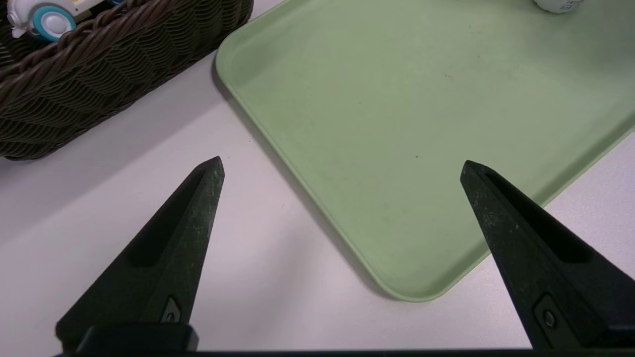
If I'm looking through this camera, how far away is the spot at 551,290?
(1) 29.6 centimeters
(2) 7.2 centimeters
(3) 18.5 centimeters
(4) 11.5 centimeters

2

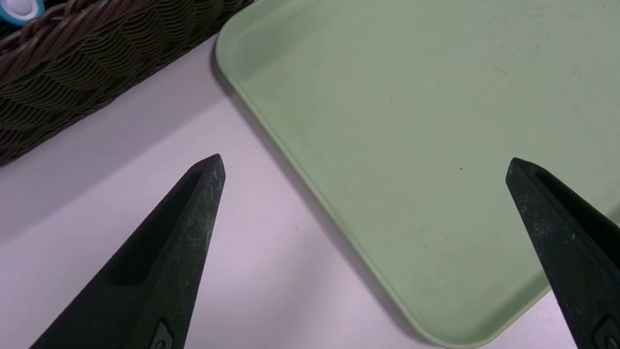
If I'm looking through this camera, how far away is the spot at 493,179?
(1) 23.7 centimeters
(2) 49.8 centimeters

1

